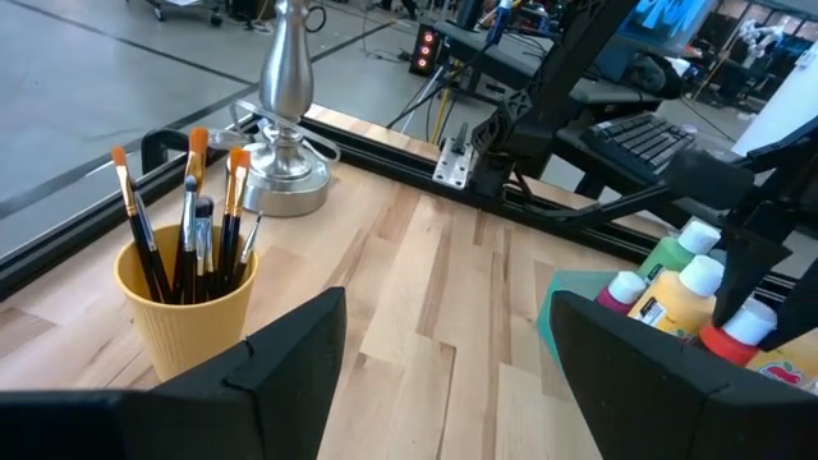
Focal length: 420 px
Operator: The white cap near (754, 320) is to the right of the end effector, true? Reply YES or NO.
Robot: YES.
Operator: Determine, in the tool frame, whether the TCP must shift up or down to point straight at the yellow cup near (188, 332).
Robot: Down.
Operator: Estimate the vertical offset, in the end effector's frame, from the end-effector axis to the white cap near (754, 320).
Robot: 90 mm down.
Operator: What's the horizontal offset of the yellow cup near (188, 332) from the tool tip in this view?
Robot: 147 mm to the left.
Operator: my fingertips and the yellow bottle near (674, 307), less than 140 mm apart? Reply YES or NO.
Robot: NO.
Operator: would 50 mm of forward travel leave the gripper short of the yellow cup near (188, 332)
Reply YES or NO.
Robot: YES.
